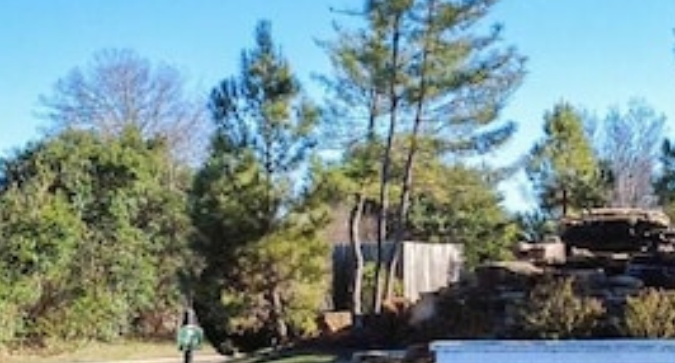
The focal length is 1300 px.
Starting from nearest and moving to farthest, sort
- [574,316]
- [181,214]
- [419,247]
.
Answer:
[574,316] → [419,247] → [181,214]

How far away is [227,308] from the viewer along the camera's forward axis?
101ft

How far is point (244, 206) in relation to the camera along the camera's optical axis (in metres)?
30.5

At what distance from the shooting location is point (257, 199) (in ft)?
101

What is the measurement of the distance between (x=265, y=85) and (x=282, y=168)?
6.97 feet

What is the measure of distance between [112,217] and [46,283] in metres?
4.24

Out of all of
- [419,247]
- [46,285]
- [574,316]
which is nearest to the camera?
[574,316]

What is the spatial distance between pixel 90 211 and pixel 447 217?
12660 mm

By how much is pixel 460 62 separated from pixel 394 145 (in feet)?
9.01

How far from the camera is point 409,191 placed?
30819 millimetres

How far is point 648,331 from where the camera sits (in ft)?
59.4

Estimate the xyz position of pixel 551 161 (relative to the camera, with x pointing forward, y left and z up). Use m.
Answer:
(45.53, -7.56, 0.71)

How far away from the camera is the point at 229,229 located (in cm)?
3051

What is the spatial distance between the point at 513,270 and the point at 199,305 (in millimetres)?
12101

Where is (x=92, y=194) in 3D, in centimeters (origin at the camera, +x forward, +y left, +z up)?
(3886, 722, -39)

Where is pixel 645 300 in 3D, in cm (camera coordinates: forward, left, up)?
(1875, -450, -174)

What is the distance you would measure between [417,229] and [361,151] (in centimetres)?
1451

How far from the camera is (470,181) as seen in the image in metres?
33.8

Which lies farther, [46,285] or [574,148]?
[574,148]

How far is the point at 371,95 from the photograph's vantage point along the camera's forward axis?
3087 cm

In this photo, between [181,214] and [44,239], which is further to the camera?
[181,214]

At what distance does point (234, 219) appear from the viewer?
3041 centimetres
